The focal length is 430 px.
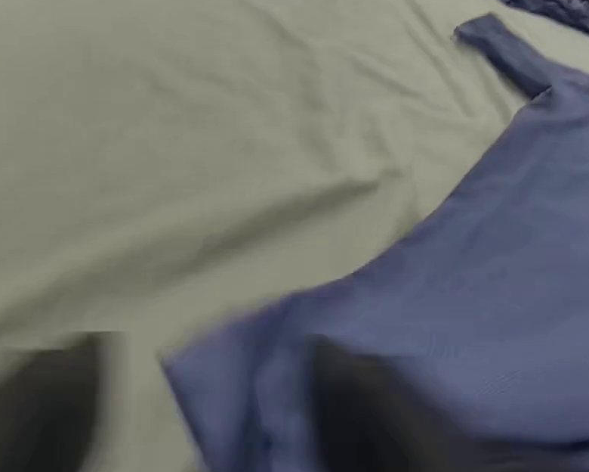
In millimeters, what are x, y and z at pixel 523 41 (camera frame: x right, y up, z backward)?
(305, 227, -468)

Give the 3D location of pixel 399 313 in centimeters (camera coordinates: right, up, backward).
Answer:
(4.8, -3.5, -19.1)

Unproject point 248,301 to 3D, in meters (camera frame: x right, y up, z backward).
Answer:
(-0.021, -0.031, -0.202)

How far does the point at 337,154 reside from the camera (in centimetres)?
28.5

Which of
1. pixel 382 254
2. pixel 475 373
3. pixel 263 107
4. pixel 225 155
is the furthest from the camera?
pixel 263 107

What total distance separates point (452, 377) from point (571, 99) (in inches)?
14.42

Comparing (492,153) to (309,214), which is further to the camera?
(492,153)

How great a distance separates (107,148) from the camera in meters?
0.254

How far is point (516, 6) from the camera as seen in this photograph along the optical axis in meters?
0.702

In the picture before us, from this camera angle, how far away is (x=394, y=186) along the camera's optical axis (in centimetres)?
27.4

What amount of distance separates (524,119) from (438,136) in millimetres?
102

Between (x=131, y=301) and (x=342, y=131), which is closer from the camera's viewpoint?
(x=131, y=301)

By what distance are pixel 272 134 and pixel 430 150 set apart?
4.66 inches

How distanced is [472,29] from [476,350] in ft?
1.458

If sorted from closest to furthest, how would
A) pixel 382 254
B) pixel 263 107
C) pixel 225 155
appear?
pixel 382 254, pixel 225 155, pixel 263 107

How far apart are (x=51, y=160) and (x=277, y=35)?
0.882 feet

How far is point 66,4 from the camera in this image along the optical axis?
16.19 inches

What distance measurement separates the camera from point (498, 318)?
197mm

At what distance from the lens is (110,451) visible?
14.5cm

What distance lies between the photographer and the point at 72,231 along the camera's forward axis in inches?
8.15

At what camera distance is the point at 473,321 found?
194 millimetres

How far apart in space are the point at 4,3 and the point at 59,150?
1.166 ft

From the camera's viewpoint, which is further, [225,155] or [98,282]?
[225,155]
